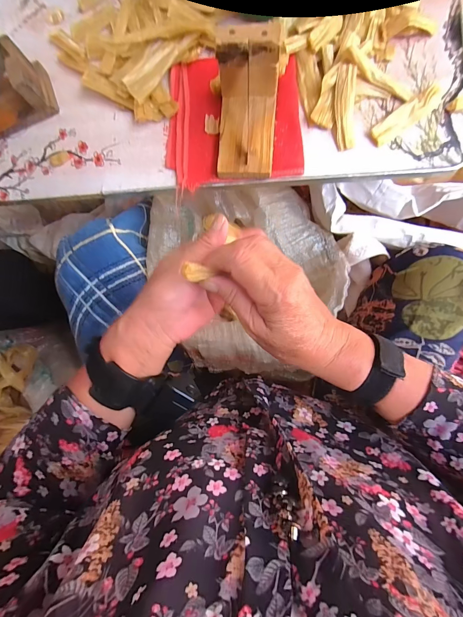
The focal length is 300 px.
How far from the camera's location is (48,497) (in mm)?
240

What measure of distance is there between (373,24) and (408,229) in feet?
0.80

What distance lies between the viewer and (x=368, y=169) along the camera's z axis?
336 mm

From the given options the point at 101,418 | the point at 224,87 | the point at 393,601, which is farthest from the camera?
the point at 224,87

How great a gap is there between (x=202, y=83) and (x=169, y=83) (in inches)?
1.70

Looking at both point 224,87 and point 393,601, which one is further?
point 224,87

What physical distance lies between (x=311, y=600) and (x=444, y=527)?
0.11m

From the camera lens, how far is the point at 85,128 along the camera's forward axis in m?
0.38

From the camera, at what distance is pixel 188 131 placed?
1.163ft

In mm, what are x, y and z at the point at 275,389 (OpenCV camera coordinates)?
(49, 90, 330)

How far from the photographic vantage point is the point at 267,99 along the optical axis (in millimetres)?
332

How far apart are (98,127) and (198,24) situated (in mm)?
173

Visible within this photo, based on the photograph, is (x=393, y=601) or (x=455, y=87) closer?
(x=393, y=601)

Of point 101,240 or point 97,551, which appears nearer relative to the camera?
point 97,551

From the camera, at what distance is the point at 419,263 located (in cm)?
34.5

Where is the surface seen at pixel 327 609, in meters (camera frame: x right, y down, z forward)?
(0.042, 0.133, 0.131)

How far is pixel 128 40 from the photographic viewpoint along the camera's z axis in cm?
36.0

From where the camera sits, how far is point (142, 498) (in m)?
0.19

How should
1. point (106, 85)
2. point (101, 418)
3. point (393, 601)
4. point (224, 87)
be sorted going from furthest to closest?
1. point (106, 85)
2. point (224, 87)
3. point (101, 418)
4. point (393, 601)

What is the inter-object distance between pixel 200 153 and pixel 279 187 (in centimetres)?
15.2

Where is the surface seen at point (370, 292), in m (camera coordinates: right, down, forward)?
(0.187, -0.022, 0.398)

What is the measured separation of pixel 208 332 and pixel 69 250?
0.681 ft

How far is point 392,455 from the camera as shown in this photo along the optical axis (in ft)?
0.79
